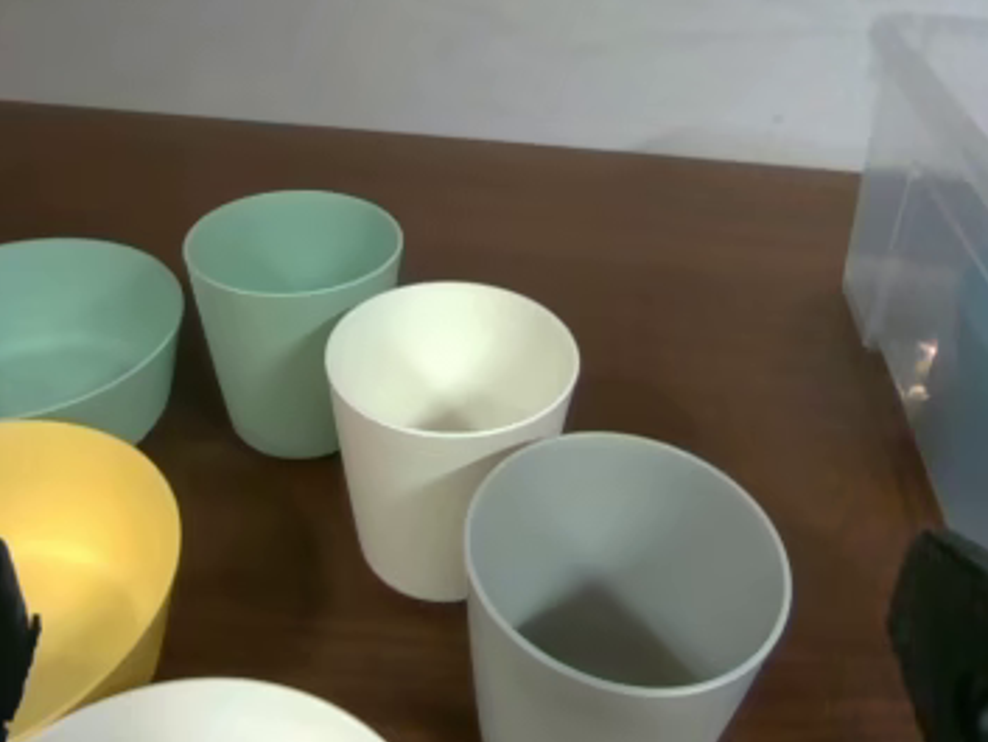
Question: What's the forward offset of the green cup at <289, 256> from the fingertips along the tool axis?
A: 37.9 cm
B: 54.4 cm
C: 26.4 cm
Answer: C

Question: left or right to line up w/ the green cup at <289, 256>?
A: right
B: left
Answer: B

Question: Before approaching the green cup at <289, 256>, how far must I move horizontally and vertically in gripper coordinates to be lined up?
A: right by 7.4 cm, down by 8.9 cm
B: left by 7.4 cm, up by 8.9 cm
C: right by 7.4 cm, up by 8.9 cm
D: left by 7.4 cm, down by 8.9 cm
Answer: D

